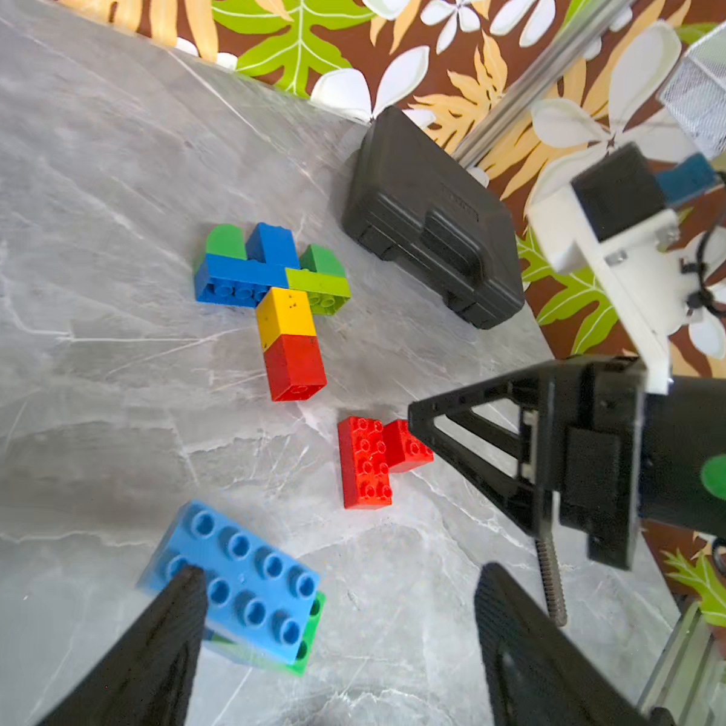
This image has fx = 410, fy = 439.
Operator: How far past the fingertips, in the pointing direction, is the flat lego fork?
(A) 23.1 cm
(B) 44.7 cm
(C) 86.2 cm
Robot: (A) 23.1 cm
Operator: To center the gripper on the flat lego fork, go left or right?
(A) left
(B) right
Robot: (A) left
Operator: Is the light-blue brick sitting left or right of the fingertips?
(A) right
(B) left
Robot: (B) left
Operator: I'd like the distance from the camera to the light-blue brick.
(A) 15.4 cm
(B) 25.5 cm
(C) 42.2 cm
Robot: (A) 15.4 cm
